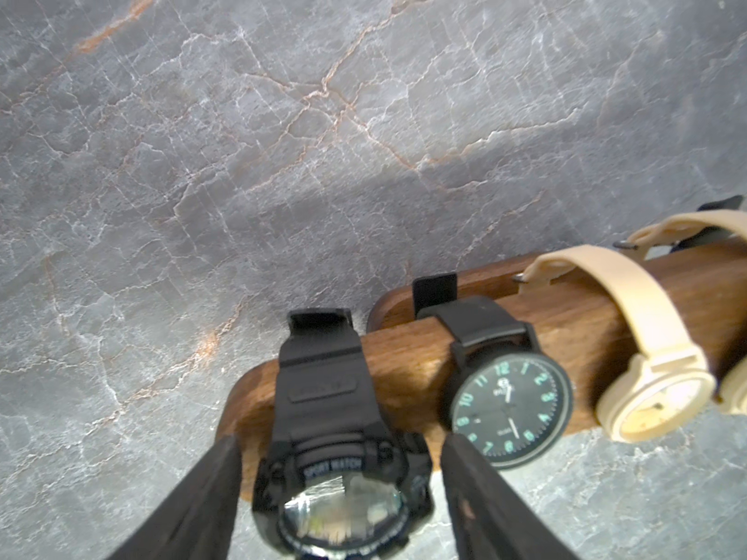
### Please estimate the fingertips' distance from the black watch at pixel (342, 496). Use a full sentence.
The black watch at pixel (342, 496) sits 14 millimetres from the gripper's fingertips.

